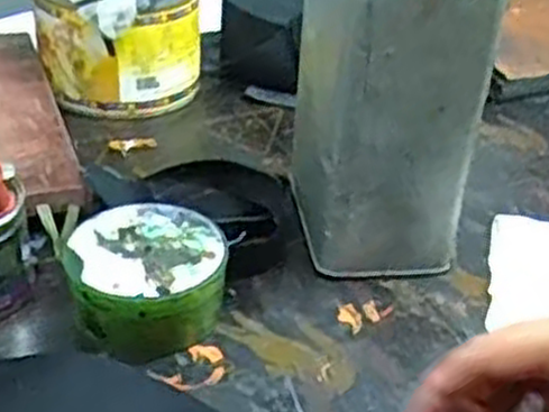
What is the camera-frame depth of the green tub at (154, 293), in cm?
61.8
